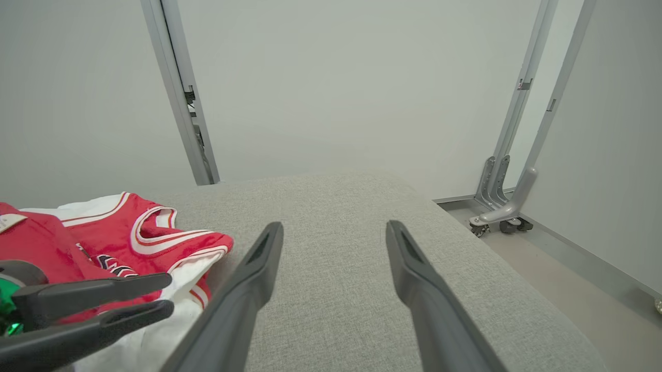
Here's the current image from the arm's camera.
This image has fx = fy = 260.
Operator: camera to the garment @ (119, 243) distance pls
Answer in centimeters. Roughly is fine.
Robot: Looks like 28 cm.
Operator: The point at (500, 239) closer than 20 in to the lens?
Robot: no
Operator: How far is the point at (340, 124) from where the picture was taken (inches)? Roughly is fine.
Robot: The depth is 29 in.
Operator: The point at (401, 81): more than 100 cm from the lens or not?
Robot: no
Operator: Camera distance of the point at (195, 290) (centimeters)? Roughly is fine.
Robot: Somewhere near 21 cm.
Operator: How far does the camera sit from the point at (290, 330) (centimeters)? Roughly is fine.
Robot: Close to 20 cm.
